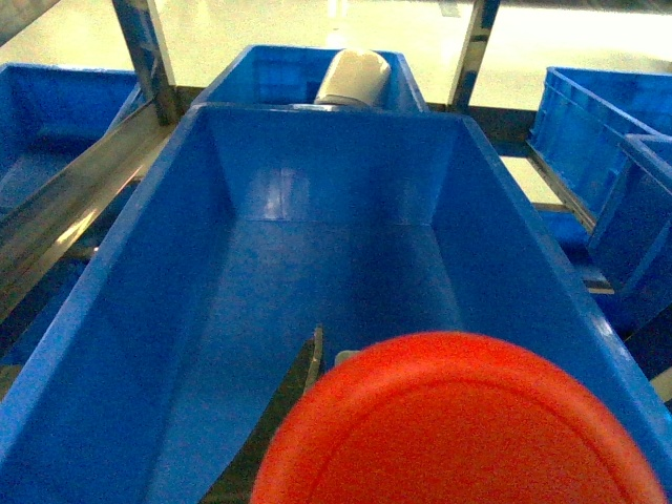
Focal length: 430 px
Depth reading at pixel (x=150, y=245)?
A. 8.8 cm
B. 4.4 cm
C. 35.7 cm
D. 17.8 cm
C
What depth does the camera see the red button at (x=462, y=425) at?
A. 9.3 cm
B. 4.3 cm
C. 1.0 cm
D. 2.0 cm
A
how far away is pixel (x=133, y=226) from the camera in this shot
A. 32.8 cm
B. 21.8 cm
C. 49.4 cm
A
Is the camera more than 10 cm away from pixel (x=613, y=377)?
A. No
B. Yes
B
